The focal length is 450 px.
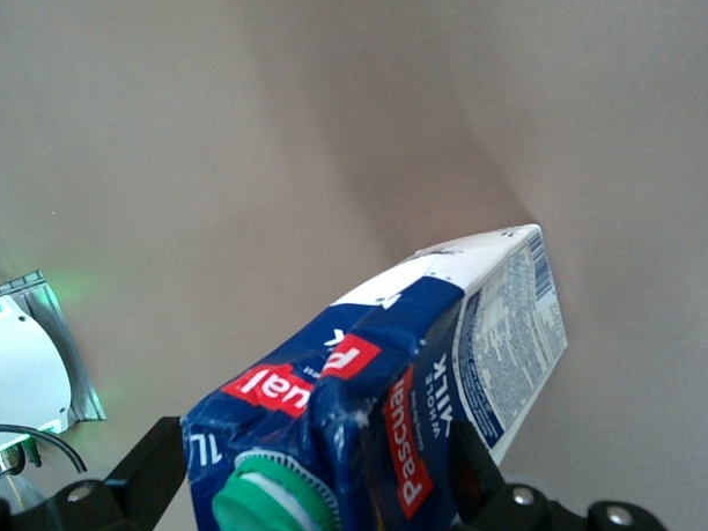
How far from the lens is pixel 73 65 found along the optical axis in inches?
14.62

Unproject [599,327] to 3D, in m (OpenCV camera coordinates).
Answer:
(0.125, 0.032, 0.227)

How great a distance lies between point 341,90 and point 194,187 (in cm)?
14.7

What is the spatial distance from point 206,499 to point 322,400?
0.135 feet

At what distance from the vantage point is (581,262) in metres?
0.223

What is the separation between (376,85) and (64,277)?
0.416 meters

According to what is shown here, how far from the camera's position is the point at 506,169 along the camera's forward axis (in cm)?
22.8

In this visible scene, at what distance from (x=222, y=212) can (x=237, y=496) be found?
26.8 cm

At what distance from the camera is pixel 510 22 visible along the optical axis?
209mm

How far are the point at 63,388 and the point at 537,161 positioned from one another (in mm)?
579

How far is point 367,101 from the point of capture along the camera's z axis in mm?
254

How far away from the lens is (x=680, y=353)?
0.698ft

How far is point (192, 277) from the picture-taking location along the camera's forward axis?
37.3 centimetres

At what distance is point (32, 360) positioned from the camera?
50.8cm

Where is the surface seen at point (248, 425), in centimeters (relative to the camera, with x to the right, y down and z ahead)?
(-2.6, 3.9, 10.9)

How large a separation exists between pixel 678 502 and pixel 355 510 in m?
0.235

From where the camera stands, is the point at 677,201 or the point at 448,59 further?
the point at 448,59

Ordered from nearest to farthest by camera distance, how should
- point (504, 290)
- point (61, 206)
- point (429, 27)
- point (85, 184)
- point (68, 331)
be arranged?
point (504, 290) → point (429, 27) → point (85, 184) → point (61, 206) → point (68, 331)

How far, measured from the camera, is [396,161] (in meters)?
0.256

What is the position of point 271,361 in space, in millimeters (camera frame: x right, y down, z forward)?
(-25, 29, 137)

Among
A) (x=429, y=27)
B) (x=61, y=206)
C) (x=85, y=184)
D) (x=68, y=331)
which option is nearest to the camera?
(x=429, y=27)

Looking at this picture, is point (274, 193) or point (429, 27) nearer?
point (429, 27)

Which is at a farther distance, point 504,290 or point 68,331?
point 68,331
